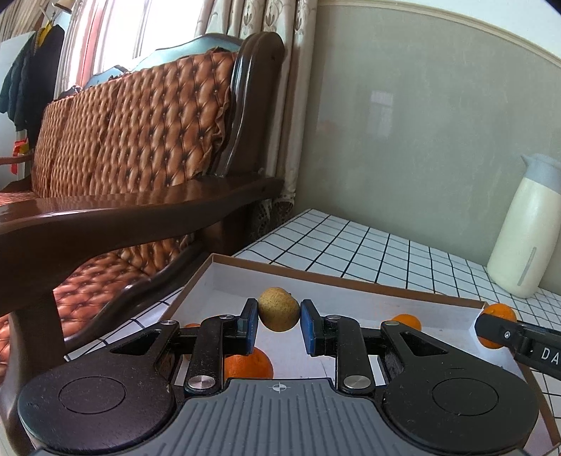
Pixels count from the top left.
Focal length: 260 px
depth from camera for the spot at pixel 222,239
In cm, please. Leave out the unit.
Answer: 48.7
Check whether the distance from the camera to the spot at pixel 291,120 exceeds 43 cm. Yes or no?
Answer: Yes
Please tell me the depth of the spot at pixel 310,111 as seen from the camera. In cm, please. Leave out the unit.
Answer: 59.2
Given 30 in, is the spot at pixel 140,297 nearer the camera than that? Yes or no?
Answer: Yes
